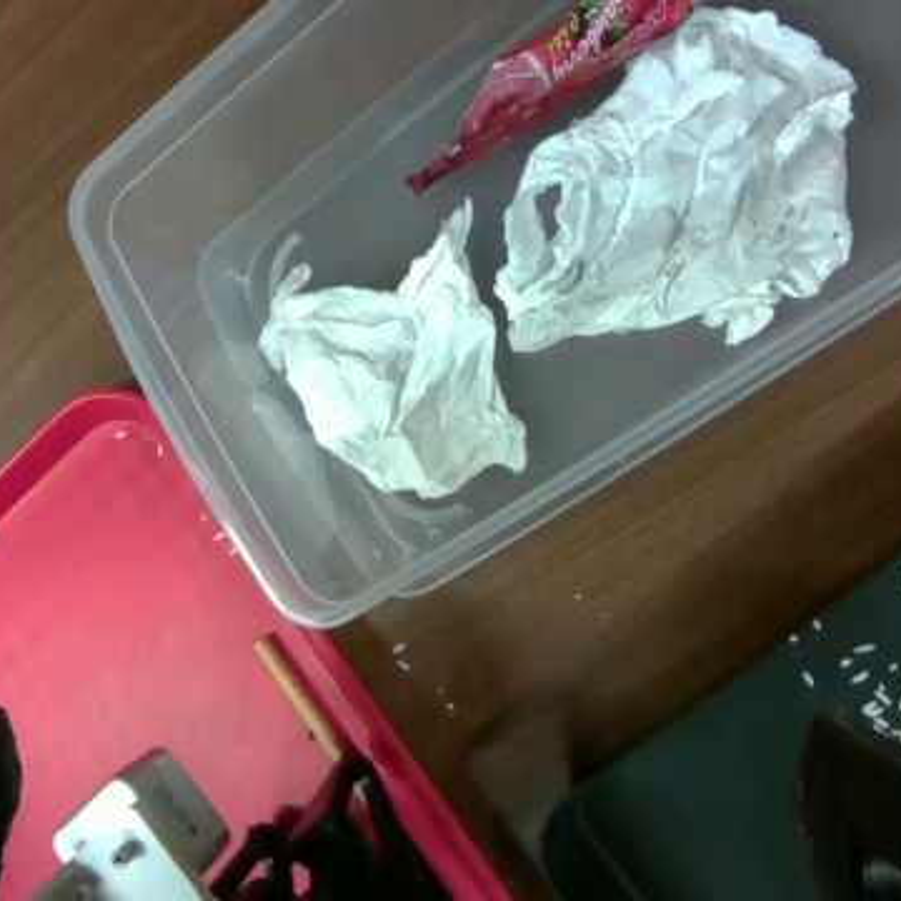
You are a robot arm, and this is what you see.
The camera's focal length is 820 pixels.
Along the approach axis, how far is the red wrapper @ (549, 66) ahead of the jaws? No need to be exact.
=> About 0.28 metres along the axis.
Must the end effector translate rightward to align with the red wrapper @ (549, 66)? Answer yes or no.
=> yes
